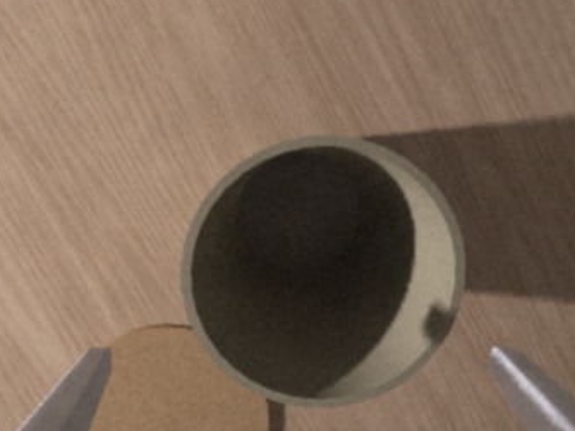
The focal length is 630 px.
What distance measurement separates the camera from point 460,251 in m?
0.186

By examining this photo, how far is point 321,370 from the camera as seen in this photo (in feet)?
0.680

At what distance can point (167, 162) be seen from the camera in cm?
26.7

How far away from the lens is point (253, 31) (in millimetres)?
257

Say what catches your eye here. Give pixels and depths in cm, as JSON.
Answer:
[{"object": "cup", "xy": [323, 272], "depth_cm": 27.1}, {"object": "coaster", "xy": [172, 423], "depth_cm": 28.9}]

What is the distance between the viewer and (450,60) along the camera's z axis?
0.868ft

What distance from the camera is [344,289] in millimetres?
251

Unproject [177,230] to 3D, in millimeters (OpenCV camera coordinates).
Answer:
(-49, 7, 274)

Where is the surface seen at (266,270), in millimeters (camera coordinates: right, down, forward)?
(-9, 23, 267)

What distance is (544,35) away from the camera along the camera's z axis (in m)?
0.265

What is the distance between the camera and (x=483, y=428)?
0.303 metres
